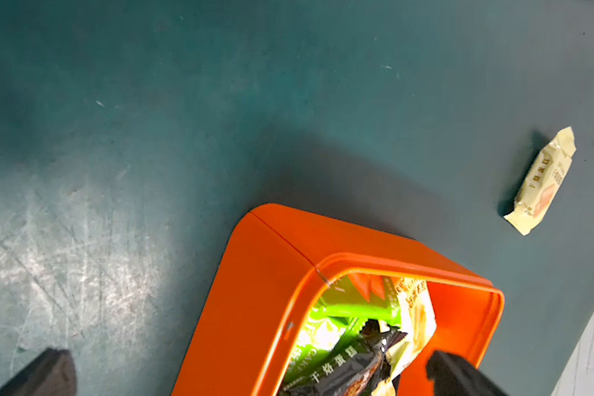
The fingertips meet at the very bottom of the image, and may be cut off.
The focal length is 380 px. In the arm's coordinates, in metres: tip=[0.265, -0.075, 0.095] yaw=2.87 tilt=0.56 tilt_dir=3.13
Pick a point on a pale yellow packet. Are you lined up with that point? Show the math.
Pale yellow packet: pixel (551, 166)
Going straight down, the gripper lands at: (151, 232)
Error right in the image: about 0.338 m
Error up in the image: about -0.029 m (measured parallel to the ground, though from here the point appears above the landing spot)
Image right, in the arm's axes = (cos(yaw), sin(yaw)) = (cos(2.87), sin(2.87)) = (-0.963, 0.268)
Image up, in the arm's axes = (-sin(yaw), cos(yaw)) = (-0.268, -0.963)
Move = error right * image right + error up * image up = 0.338 * (-0.963, 0.268) + (-0.029) * (-0.268, -0.963) = (-0.318, 0.119) m
Target = tip + move = (0.265, -0.075) + (-0.318, 0.119) = (-0.053, 0.044) m
Length of the move = sqrt((-0.318)^2 + 0.119^2) = 0.340 m
Lined up (within 0.02 m)? 0.340 >= 0.02, so no
